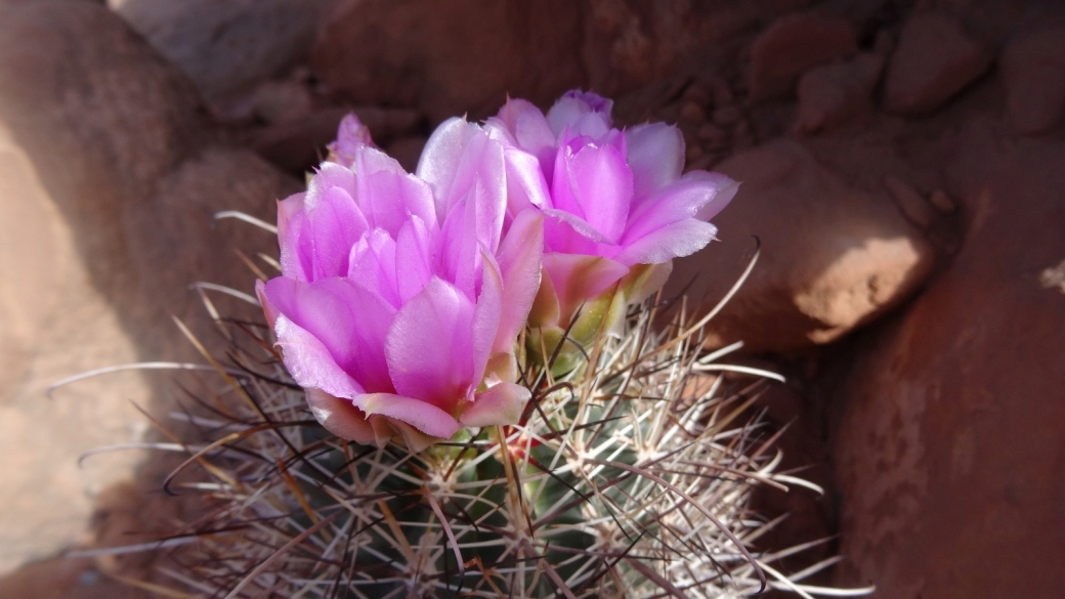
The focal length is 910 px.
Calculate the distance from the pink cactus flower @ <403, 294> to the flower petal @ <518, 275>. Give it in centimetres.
1.8
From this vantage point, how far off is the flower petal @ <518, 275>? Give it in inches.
5.4
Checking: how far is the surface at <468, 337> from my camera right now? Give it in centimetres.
13.6
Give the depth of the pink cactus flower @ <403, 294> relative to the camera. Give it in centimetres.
13.7
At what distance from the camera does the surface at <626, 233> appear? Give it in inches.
6.2
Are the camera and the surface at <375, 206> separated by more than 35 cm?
no
